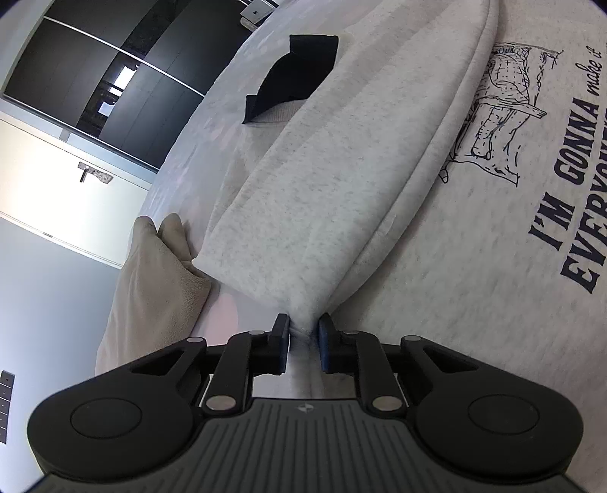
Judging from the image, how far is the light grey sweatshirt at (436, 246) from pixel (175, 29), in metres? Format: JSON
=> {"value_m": 2.587}
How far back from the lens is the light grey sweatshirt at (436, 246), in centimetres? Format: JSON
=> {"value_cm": 14.0}
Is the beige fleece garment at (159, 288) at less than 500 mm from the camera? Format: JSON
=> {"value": true}
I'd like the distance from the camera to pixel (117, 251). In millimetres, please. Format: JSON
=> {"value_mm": 2283}
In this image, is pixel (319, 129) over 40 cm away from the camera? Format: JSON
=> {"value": false}
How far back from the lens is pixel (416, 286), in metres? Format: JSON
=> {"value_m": 0.141}
